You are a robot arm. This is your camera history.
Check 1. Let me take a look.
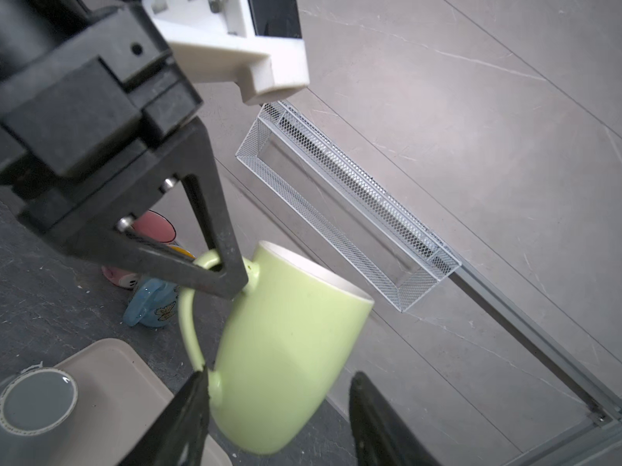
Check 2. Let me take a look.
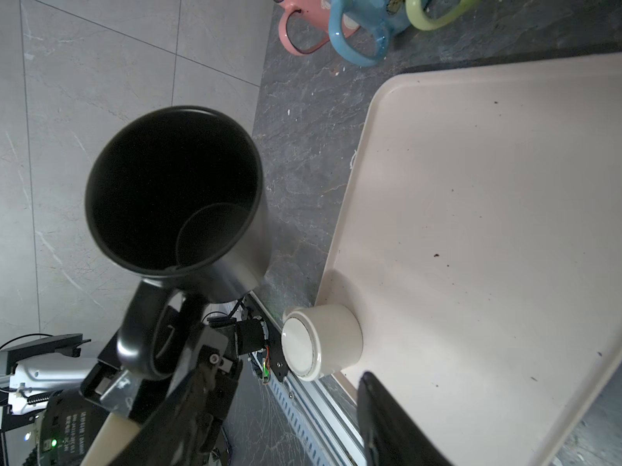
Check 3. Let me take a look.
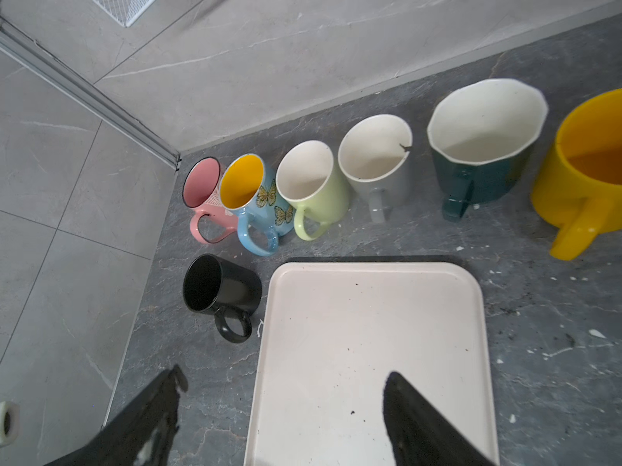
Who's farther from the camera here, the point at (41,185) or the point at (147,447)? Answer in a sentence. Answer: The more distant is the point at (41,185).
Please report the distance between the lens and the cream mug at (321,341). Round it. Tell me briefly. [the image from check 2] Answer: Approximately 32 centimetres.
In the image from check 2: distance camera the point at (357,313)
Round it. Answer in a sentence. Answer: I'd estimate 37 centimetres.
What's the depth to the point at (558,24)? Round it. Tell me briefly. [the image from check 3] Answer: 38 centimetres or so.
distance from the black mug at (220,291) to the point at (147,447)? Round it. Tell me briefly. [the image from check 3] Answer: Roughly 28 centimetres.
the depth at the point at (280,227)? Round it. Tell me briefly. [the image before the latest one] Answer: Roughly 53 centimetres from the viewpoint.
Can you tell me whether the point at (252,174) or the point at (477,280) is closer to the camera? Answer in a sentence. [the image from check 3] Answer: The nearer one is the point at (477,280).
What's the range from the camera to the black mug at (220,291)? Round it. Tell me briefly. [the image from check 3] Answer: Estimated at 34 centimetres.
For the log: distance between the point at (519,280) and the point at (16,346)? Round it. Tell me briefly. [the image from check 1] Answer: Close to 83 centimetres.
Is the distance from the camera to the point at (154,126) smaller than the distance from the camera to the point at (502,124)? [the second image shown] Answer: yes
